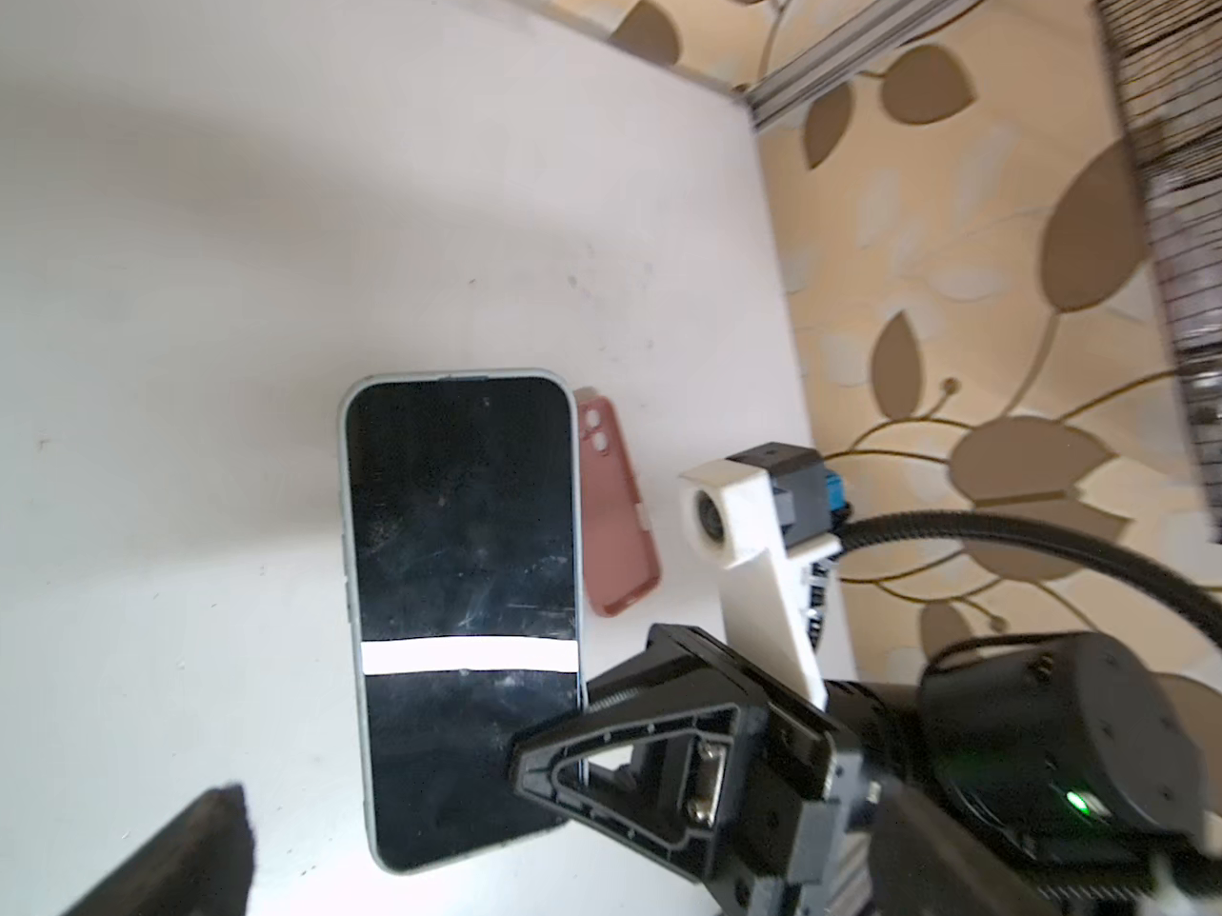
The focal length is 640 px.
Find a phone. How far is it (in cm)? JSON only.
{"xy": [460, 448], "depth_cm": 20.2}
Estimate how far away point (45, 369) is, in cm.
29.1
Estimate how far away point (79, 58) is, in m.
0.32
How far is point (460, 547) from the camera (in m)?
0.20
